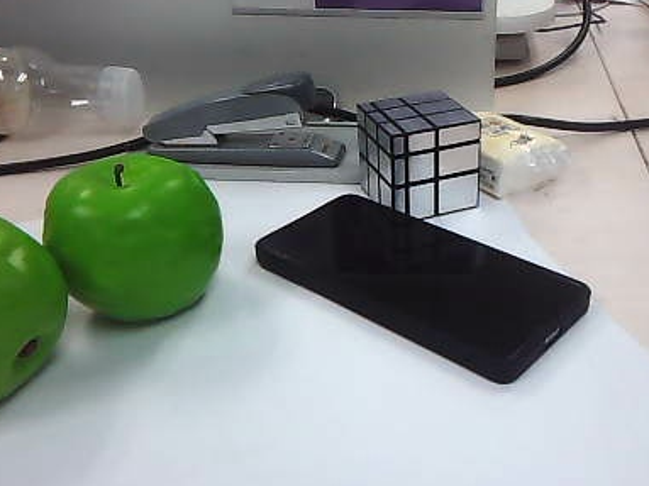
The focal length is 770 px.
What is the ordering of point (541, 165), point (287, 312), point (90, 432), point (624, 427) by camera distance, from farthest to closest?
point (541, 165)
point (287, 312)
point (90, 432)
point (624, 427)

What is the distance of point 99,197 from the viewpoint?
0.355m

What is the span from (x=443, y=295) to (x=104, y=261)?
155mm

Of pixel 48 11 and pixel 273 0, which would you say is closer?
pixel 273 0

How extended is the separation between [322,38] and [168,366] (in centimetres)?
30.3

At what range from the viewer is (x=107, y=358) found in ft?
1.207

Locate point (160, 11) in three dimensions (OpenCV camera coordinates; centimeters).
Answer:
(-12.0, -17.1, 58.6)

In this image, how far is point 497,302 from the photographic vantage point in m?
0.359

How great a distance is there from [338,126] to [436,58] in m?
0.088

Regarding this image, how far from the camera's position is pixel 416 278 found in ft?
1.253

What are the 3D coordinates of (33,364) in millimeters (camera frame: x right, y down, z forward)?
(-123, 52, 343)

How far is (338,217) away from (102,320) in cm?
13.6

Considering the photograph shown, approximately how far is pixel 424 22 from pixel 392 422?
1.086ft

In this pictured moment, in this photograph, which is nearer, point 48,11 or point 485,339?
point 485,339

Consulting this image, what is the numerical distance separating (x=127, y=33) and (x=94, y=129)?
0.077 m

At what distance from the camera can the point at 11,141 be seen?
0.606 meters

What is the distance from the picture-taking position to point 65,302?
35.0cm

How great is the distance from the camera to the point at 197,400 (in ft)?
1.104

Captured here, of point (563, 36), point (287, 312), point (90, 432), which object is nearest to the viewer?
point (90, 432)

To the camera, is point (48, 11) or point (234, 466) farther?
point (48, 11)

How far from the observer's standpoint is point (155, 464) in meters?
0.307

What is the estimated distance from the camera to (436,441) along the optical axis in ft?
0.992

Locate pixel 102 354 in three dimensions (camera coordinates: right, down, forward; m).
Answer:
(-0.102, 0.052, 0.371)
